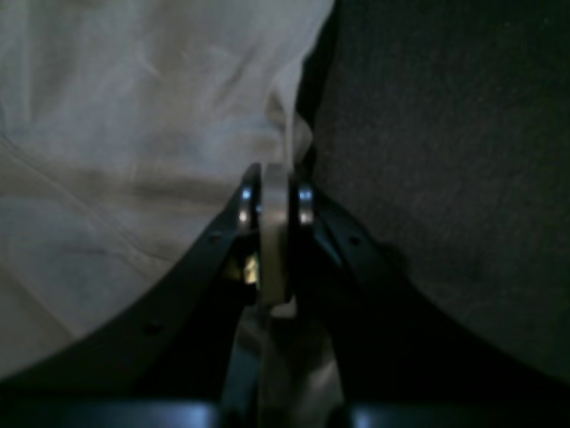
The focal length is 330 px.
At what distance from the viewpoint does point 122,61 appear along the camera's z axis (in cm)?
13.9

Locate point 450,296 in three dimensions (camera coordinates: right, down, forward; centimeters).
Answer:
(6.3, 3.2, 12.4)

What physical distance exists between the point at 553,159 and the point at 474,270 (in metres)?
0.049

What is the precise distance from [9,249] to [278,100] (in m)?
0.135

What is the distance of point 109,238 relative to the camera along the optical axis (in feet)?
0.459

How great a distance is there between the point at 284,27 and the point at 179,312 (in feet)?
0.383

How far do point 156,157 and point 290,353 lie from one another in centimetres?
9.6

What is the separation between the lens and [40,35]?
141 millimetres

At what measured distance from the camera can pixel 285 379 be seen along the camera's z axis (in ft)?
0.410

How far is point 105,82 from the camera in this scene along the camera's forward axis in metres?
0.140

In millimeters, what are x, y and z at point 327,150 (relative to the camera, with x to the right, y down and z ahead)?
(17, -26, 132)

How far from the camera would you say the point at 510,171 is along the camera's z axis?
121mm

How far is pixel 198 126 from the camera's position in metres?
0.134

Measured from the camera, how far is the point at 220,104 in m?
0.133

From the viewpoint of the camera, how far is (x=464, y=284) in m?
0.124

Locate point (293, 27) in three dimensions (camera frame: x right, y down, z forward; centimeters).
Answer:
(0.3, -7.4, 13.0)

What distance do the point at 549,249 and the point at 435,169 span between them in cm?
5.0

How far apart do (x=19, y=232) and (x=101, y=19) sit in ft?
0.328
